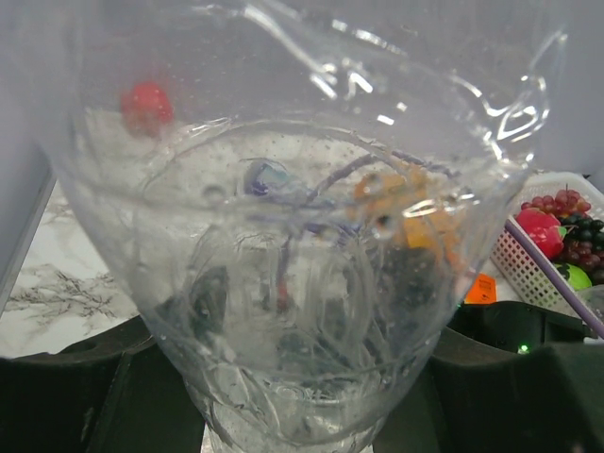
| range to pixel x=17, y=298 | 424 mm |
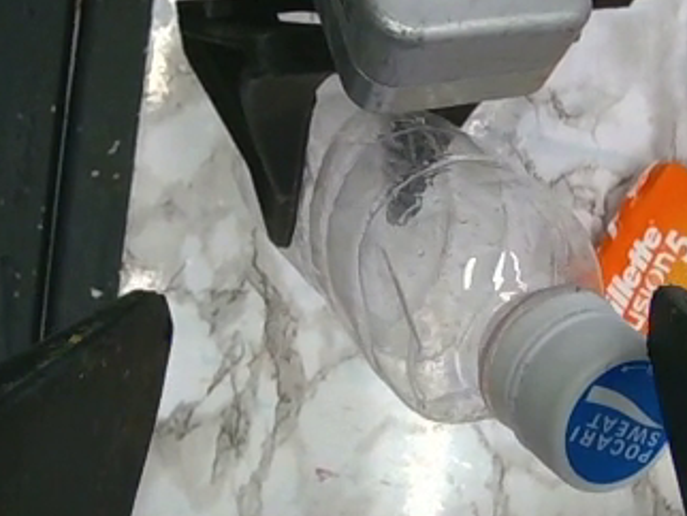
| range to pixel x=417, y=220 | 183 mm |
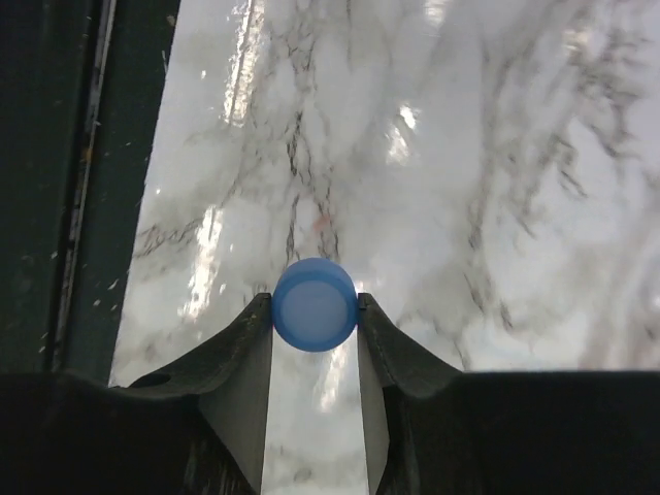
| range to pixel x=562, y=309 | 221 mm |
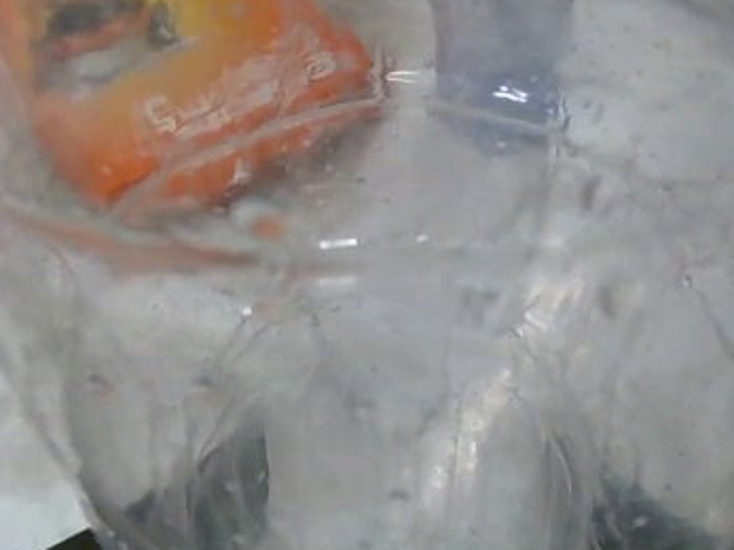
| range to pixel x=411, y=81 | 280 mm |
